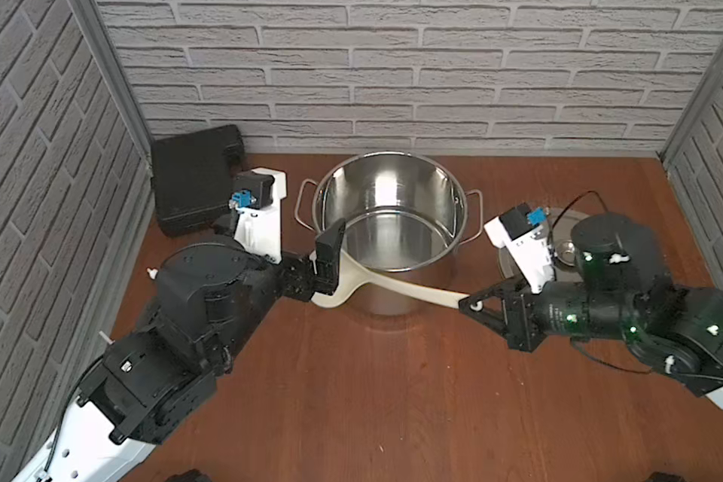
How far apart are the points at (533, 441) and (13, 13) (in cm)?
101.4
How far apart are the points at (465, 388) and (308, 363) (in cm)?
26.5
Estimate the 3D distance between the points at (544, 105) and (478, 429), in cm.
68.8
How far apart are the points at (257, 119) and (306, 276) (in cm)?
72.2
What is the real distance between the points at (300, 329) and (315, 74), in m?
0.513
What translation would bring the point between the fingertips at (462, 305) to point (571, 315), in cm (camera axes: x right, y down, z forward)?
9.4, -0.8, -10.4
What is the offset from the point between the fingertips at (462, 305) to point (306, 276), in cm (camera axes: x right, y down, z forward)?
-17.2, -4.7, -9.3
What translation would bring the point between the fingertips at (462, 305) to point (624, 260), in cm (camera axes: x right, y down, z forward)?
11.7, -7.0, -17.3
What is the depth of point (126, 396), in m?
0.437
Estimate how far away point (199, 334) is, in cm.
45.9
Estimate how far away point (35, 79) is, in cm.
85.8
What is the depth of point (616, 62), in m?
1.091
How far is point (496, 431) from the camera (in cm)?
85.6
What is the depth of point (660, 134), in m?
1.233
